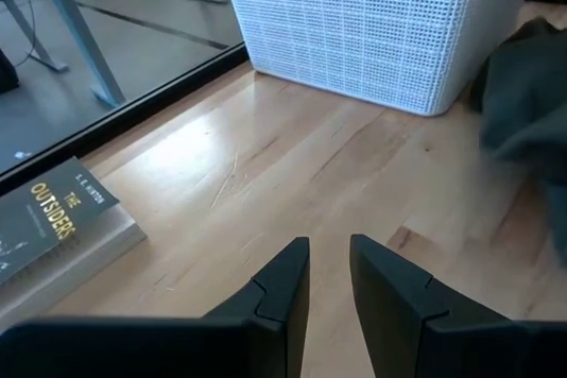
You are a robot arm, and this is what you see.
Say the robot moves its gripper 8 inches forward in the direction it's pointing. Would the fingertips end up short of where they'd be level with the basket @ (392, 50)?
yep

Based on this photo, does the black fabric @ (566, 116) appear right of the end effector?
yep

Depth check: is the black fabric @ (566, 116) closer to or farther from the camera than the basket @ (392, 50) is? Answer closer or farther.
closer

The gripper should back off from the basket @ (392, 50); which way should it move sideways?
left

